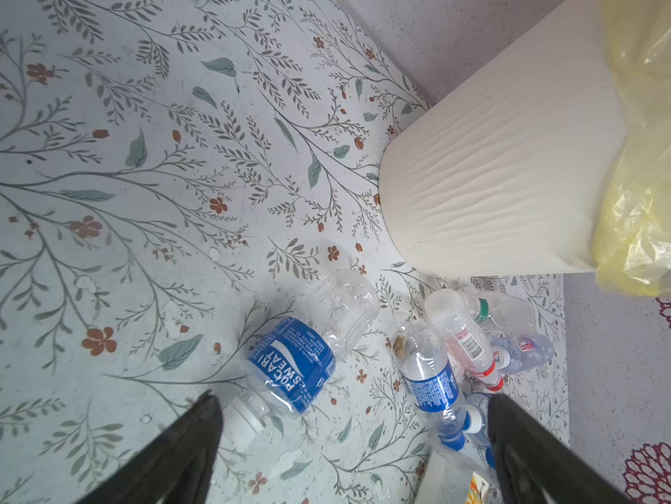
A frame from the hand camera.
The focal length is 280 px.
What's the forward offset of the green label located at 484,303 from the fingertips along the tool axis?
28.6 cm.
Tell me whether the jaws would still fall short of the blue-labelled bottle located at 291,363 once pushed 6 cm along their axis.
Yep.
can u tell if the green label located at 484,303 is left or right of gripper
Right.
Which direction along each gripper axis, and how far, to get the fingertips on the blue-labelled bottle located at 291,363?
4.9 cm to the left; 8.2 cm down; 9.6 cm forward.
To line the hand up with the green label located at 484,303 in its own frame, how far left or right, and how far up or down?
19.7 cm to the right; 17.4 cm down.
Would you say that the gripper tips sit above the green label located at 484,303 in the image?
Nope.
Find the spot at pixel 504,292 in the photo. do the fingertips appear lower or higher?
Lower.
